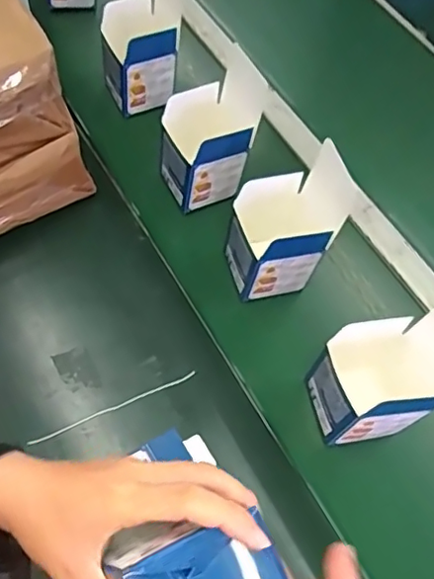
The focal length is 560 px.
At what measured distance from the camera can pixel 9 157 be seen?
0.63m

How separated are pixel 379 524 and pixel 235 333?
27.1 cm

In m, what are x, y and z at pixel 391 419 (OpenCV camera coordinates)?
(0.170, 0.131, 0.583)

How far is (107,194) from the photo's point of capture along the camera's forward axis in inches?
28.78

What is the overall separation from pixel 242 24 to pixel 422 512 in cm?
101.8

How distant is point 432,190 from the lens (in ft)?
4.00

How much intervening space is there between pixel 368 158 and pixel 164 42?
0.68 meters

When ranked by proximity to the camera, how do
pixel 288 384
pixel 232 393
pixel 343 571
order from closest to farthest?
pixel 343 571
pixel 232 393
pixel 288 384

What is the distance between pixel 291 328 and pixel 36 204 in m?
0.35

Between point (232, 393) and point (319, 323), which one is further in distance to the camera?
point (319, 323)

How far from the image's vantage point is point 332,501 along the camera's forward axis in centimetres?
67.0

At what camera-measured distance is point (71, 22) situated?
0.94m

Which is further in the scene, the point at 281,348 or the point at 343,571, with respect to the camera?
the point at 281,348

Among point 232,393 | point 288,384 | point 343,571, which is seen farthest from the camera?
point 288,384

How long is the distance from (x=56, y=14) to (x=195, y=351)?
638mm

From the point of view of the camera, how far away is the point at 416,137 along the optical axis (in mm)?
1212

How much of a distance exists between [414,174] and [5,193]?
882 millimetres

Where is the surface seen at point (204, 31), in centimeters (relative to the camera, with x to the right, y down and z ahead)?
(-2.6, -40.3, 91.2)

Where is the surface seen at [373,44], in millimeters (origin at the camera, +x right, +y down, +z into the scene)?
(295, -475, 1192)

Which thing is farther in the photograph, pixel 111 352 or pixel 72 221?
pixel 72 221

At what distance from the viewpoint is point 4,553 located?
290 millimetres

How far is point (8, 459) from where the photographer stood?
0.31m

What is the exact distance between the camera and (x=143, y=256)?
0.72 m
